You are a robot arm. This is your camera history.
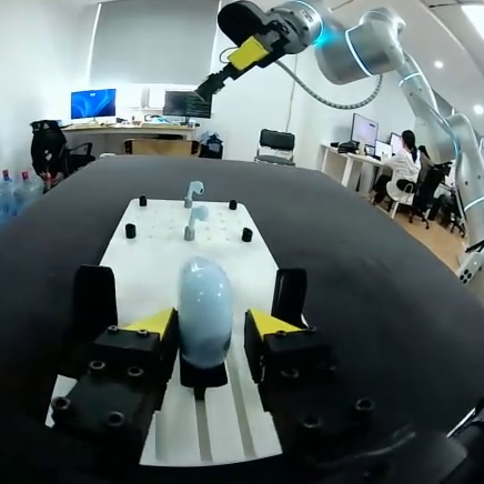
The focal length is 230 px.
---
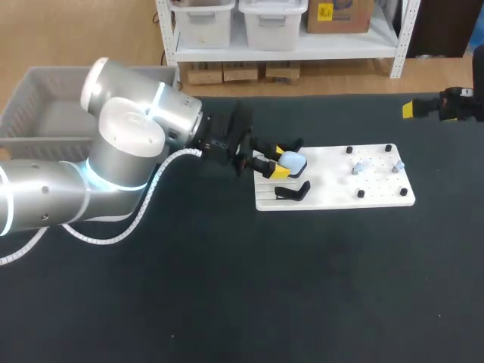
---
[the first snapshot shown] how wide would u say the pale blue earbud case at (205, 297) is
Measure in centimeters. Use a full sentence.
The width of the pale blue earbud case at (205, 297) is 2.4 centimeters.
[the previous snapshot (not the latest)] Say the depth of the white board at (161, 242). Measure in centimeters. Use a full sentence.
The depth of the white board at (161, 242) is 23.0 centimeters.
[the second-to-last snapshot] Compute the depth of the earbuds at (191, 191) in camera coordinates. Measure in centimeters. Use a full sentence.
The depth at the earbuds at (191, 191) is 29.4 centimeters.
